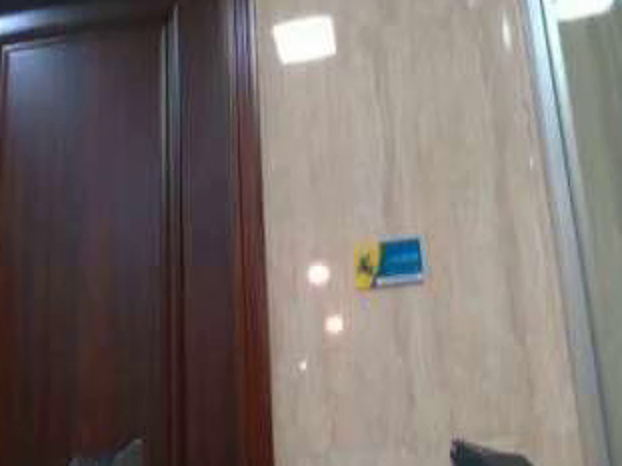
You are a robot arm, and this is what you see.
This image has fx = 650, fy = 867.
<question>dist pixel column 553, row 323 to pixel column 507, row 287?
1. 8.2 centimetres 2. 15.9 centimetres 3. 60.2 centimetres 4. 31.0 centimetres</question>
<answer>1</answer>
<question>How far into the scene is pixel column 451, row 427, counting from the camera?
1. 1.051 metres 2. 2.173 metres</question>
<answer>1</answer>
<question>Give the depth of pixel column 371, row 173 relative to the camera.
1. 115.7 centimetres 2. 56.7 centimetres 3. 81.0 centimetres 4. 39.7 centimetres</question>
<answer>1</answer>
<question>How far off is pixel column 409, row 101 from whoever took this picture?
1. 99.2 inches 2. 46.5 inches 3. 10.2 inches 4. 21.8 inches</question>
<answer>2</answer>
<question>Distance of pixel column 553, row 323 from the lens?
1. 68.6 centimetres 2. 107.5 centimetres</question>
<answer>2</answer>
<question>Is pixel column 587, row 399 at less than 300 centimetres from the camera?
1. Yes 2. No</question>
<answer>1</answer>
